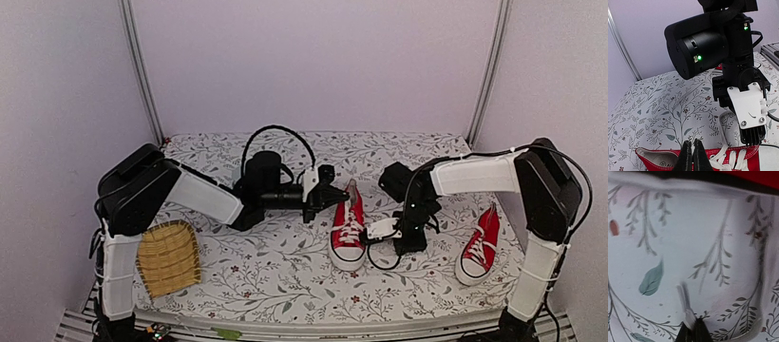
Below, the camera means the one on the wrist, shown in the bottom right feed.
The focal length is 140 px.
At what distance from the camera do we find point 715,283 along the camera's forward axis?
8.0 centimetres

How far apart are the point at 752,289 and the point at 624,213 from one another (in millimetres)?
84

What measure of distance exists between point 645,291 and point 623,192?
5.6 cm

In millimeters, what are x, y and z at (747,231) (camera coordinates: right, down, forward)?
(27, -12, 69)

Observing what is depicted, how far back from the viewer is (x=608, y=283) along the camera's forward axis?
0.077 m

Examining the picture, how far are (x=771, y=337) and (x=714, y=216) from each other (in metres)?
0.129

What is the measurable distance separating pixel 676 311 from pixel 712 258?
0.136ft

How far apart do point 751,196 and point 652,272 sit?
64mm

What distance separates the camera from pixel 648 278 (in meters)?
0.076

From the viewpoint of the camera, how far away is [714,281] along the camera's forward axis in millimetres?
79

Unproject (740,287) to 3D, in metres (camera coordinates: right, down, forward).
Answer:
(0.028, 0.019, 0.082)

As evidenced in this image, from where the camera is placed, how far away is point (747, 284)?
0.082m

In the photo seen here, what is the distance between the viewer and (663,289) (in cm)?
7.9

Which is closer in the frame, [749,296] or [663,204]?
[663,204]

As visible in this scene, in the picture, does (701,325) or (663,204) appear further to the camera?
(701,325)

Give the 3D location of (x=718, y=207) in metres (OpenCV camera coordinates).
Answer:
(0.012, -0.023, 0.063)

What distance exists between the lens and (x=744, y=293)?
0.277ft

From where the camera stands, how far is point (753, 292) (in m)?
0.085

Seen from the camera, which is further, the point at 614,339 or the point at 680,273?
the point at 614,339

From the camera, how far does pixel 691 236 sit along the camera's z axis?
0.223 feet
